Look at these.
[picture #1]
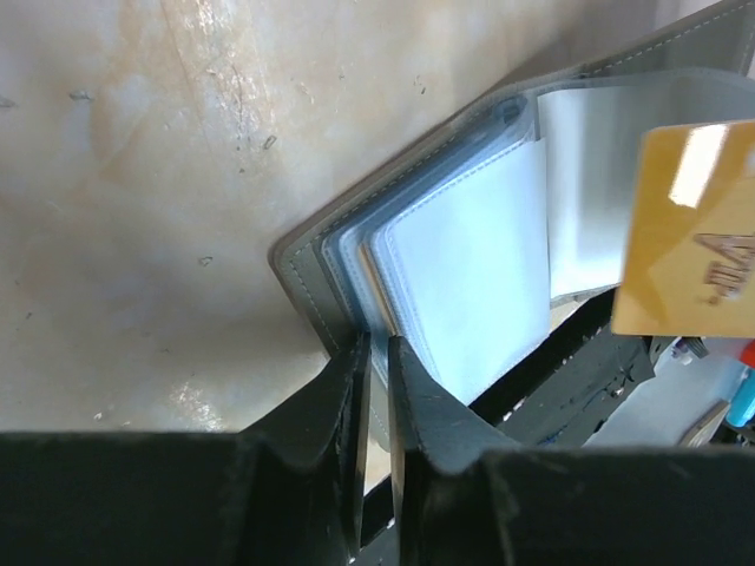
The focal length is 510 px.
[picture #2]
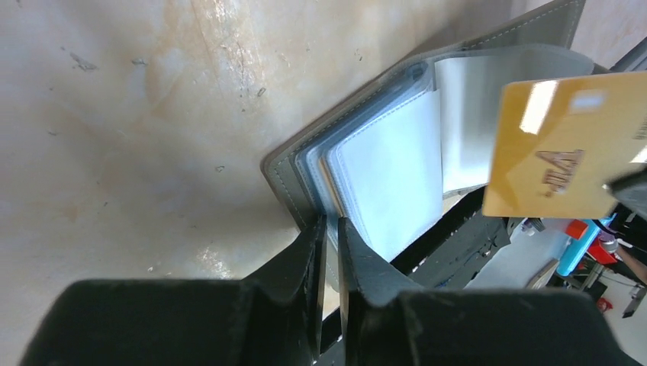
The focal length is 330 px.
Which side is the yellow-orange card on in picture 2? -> Right
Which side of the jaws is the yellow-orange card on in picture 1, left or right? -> Right
